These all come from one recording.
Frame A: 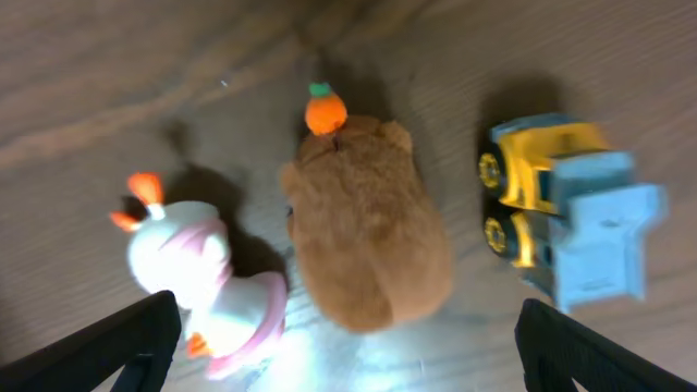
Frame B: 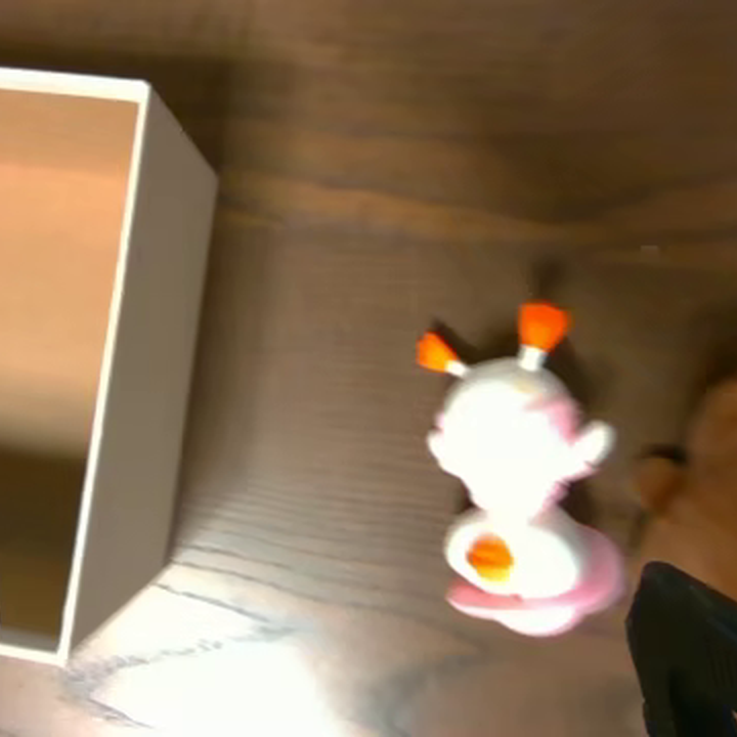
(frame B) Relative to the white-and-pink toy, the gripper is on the left.
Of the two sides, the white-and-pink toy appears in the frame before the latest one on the left.
